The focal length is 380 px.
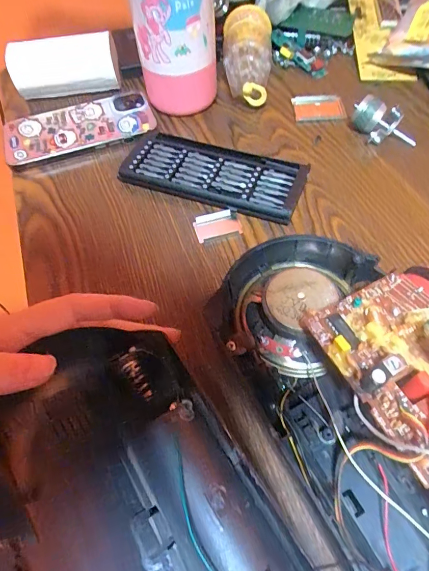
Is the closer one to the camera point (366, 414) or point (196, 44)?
point (366, 414)

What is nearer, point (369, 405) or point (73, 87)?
point (369, 405)

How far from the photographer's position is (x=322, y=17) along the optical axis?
16.23 inches

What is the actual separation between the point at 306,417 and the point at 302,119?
285mm

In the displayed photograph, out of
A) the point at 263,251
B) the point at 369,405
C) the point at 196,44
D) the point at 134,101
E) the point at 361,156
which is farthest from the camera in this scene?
the point at 134,101

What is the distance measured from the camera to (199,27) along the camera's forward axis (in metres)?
0.30

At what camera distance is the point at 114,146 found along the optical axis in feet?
1.15

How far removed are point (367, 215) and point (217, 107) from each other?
186 millimetres

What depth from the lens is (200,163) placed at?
1.042 feet

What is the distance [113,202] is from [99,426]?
0.21 m

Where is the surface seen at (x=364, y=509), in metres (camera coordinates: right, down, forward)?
(0.068, 0.102, 0.170)

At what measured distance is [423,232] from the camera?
0.29 meters

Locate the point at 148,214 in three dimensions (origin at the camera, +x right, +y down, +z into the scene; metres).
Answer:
(-0.057, -0.061, 0.325)

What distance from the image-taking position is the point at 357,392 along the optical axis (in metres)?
0.17

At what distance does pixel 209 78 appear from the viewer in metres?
0.35

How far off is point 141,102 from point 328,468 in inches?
13.76

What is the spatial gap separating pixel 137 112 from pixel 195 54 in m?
0.08

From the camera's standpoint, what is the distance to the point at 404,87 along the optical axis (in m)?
0.39

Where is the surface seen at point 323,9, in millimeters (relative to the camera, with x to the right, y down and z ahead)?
(121, -307, 416)

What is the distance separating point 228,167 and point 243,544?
0.26 metres

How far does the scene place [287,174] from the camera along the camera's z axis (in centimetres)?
30.5

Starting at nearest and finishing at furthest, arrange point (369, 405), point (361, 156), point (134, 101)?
1. point (369, 405)
2. point (361, 156)
3. point (134, 101)
